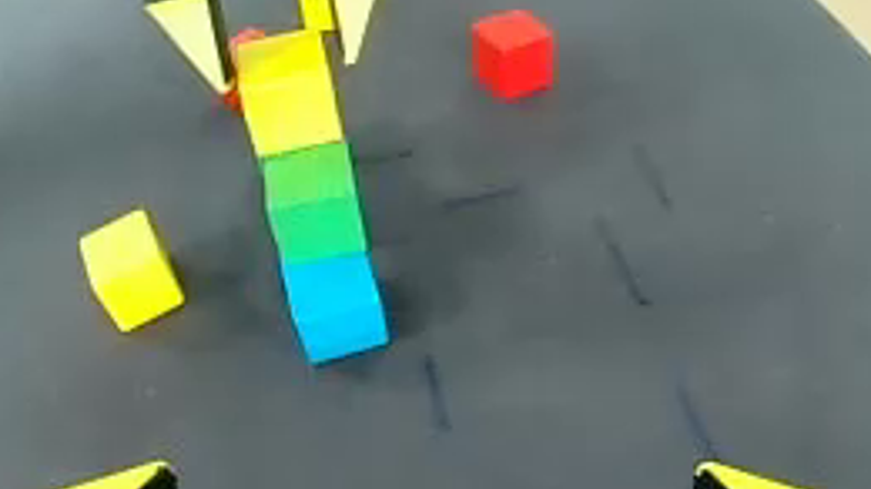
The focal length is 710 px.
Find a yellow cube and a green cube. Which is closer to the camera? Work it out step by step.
Yellow cube: at (122, 252), depth ≈ 25.3 cm
Green cube: at (316, 219), depth ≈ 22.8 cm
Depths: 22.8 < 25.3
Closer to the camera: green cube
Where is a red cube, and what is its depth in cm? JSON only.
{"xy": [517, 51], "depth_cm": 33.4}
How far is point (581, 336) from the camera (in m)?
0.26
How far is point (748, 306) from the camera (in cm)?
26.0
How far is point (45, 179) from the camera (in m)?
0.33
